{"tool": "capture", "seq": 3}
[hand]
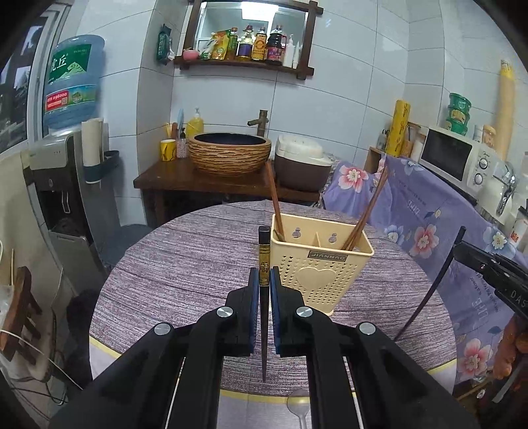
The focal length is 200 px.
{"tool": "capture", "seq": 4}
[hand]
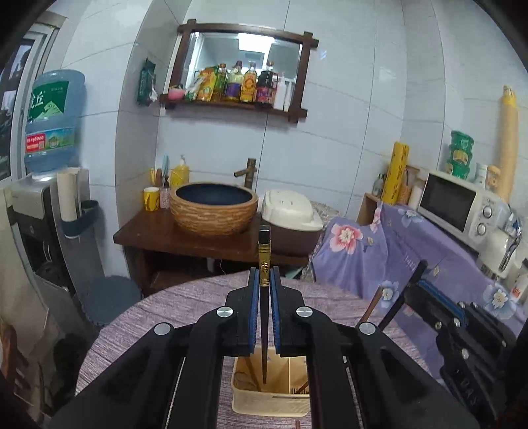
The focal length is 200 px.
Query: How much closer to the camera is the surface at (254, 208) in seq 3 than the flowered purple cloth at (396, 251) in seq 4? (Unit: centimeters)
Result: 22
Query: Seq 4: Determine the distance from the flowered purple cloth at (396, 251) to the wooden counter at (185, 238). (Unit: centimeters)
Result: 95
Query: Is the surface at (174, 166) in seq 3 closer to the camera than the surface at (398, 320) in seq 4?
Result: No.
